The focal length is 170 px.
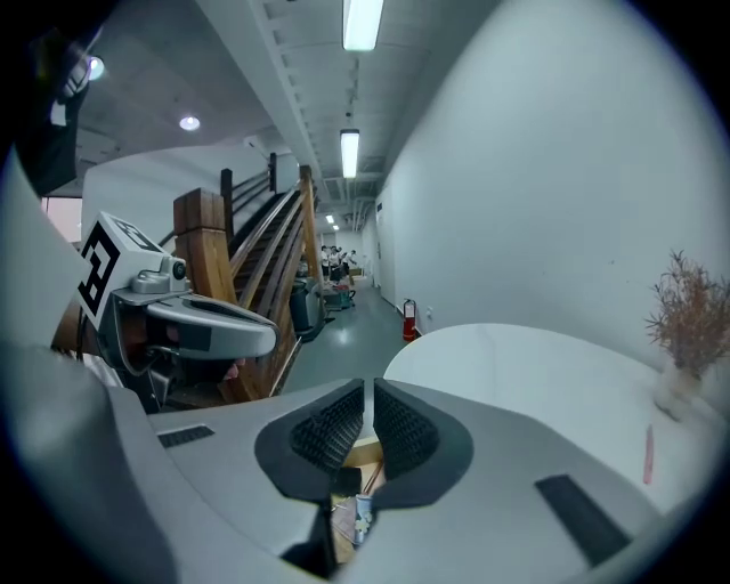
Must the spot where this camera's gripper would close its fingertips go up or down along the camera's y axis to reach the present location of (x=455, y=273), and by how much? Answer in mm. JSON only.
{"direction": "up", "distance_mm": 209}

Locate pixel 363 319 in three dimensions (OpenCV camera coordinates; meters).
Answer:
(-0.133, 0.377, 2.714)

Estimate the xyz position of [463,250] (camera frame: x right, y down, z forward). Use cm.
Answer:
(56.6, -28.3, 97.4)

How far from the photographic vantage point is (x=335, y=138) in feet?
6.174

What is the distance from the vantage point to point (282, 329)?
1.487 m

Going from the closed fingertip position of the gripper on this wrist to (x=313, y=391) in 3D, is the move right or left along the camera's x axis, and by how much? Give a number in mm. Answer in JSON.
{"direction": "left", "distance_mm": 23}

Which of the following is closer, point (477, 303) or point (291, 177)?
point (477, 303)

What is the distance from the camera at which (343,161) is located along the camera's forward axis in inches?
80.07

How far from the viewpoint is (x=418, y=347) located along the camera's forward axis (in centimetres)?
41.5

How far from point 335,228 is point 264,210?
6.230ft

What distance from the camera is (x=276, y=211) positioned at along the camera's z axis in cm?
125.6

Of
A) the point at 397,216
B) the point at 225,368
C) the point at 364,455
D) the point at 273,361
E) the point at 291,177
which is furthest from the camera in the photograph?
the point at 291,177

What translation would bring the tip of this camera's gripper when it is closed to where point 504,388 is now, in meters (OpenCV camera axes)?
(0.246, 0.113, 0.137)

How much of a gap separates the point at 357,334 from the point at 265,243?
152.4 cm

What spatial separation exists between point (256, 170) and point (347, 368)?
15.127 feet

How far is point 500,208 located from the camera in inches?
24.85

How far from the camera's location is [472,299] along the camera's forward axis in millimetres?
937

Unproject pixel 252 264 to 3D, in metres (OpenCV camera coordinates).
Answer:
(-0.821, -0.222, 1.045)

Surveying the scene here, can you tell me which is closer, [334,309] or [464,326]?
[464,326]

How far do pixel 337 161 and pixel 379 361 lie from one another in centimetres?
320.1

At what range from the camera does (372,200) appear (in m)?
3.808

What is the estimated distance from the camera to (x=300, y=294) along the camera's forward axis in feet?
6.301

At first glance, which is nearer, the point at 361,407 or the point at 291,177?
the point at 361,407

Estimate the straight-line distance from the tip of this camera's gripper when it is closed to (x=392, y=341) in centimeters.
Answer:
197.2

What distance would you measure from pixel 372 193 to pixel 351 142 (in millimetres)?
2258

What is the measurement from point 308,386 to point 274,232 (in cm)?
143.3

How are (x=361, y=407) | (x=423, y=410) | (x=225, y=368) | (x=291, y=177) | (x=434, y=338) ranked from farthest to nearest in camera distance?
(x=291, y=177) > (x=434, y=338) > (x=225, y=368) > (x=361, y=407) > (x=423, y=410)
